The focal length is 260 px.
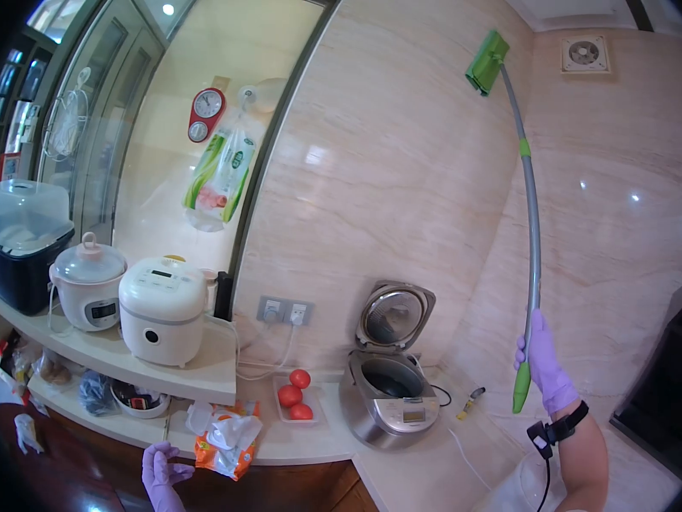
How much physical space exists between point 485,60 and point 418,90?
1.373 feet

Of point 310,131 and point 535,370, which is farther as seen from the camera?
point 310,131

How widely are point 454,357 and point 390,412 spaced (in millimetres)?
641

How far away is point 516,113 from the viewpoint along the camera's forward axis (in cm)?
55.7

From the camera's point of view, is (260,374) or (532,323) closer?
(532,323)

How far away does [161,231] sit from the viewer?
1302mm

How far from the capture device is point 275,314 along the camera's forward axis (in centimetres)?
78.2

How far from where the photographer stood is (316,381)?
2.959 ft

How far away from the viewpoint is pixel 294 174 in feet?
2.263

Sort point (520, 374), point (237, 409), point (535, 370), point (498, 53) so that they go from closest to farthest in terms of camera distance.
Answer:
point (535, 370)
point (520, 374)
point (237, 409)
point (498, 53)

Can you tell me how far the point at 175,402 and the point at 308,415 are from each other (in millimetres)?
412

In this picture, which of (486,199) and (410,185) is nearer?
(410,185)

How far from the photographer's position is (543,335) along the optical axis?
32.0 centimetres

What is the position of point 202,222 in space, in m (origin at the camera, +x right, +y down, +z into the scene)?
(-0.389, -0.092, 0.659)

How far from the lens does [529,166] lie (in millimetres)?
477

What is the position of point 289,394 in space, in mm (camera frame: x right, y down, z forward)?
(-171, 441, 746)

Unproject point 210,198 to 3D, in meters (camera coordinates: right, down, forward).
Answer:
(-0.351, -0.151, 0.631)

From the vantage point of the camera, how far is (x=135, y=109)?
1023 millimetres

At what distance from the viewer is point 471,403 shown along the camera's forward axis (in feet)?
2.887

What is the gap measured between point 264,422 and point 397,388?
0.488 m

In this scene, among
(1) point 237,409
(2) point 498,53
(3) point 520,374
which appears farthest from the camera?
(2) point 498,53

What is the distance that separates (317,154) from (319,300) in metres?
0.450

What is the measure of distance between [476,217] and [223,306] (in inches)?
38.96
